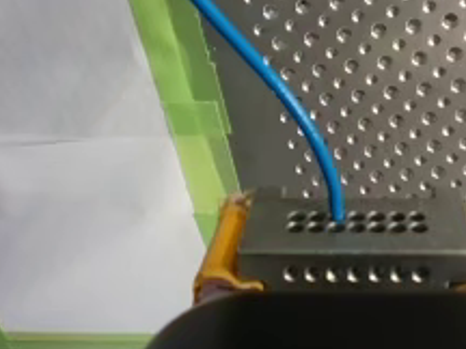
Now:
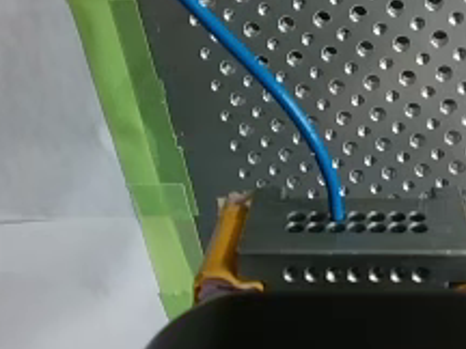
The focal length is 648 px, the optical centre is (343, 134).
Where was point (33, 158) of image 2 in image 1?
[68, 76]
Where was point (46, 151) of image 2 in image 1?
[80, 69]
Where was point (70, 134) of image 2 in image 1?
[104, 51]
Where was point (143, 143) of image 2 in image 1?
[176, 59]
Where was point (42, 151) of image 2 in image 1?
[76, 69]
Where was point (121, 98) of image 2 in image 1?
[155, 12]
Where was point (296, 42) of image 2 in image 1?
out of view
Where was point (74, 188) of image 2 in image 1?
[108, 107]
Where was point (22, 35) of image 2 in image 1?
out of view
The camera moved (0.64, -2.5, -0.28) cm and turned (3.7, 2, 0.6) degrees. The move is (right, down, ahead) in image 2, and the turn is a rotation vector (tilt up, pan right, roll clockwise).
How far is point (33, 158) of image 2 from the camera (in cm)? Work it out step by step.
Same point in image 1: (68, 76)
Lens distortion: small
Without the rotation = (68, 76) rotated by (-3.7, -2, -0.6) degrees = (42, 120)
Disparity in y = 120 - 158 = -38 px
Pixels from centre = 120 - 134 = -14 px
Depth = (focal length * move down - pixels from centre * move ahead) / disparity = (648 * (-2.5) - (-14) * (-0.28)) / (-38) = (-1620 - 3.92) / (-38) = -1623.92 / (-38) = 42.7 cm
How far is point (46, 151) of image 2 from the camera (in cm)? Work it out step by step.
Same point in image 1: (80, 69)
Lens distortion: small
Without the rotation = (80, 69) rotated by (-3.7, -2, -0.6) degrees = (54, 113)
Disparity in y = 113 - 151 = -38 px
Pixels from centre = 113 - 134 = -21 px
Depth = (focal length * move down - pixels from centre * move ahead) / disparity = (648 * (-2.5) - (-21) * (-0.28)) / (-38) = (-1620 - 5.88) / (-38) = -1625.88 / (-38) = 42.8 cm
